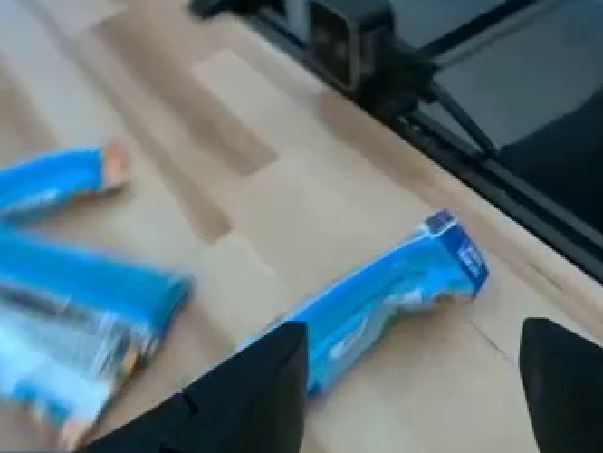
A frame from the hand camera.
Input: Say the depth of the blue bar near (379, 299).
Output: approximately 8.7 in
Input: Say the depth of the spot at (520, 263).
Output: approximately 9.6 in
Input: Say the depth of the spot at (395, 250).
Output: approximately 9.1 in
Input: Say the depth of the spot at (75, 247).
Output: approximately 11.7 in
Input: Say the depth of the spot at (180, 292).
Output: approximately 10.1 in
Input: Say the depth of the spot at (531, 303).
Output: approximately 9.1 in
